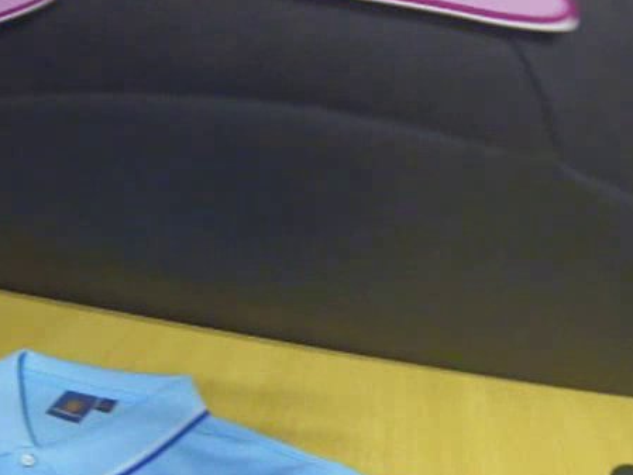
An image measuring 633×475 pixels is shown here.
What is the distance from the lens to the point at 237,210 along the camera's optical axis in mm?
280

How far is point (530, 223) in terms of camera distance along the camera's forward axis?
25.1 cm

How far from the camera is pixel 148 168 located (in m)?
0.263

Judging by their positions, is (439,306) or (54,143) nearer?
(54,143)

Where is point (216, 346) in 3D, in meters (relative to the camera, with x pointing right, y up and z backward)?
(-0.084, -0.101, -0.341)

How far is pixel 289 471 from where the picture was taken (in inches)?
8.34

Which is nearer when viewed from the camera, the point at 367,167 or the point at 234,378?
the point at 367,167

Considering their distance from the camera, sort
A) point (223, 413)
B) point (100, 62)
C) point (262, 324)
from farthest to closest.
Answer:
point (262, 324), point (223, 413), point (100, 62)

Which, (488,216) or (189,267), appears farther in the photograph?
(189,267)

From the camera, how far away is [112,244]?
1.019 feet

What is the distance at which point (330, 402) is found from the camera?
29.8cm

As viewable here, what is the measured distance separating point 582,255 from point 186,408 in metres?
0.300

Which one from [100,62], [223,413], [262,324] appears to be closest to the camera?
[100,62]

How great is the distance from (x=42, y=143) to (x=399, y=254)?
0.876 feet

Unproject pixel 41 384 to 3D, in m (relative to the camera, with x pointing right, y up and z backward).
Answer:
(-0.204, -0.109, -0.248)

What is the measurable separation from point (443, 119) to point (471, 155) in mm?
30

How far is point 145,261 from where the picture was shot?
0.318 meters

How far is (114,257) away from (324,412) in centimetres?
21.6

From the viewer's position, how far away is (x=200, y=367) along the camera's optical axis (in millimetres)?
312

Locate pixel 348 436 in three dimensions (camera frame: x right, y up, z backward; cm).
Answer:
(2.5, -15.3, -26.6)

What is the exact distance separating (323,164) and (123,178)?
0.440ft

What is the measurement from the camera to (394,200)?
0.261m

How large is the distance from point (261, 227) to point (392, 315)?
12.6 centimetres
